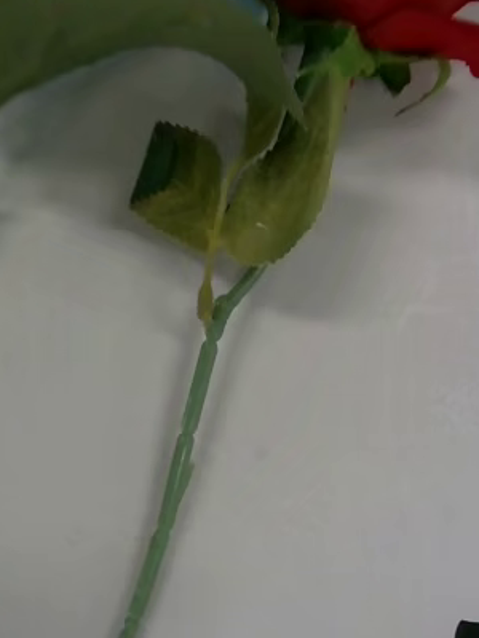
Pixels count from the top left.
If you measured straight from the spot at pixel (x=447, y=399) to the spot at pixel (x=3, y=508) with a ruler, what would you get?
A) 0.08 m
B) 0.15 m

B

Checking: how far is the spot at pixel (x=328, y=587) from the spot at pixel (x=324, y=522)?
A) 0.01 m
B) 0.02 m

B

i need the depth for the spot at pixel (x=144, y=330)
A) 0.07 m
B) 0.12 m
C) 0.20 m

C

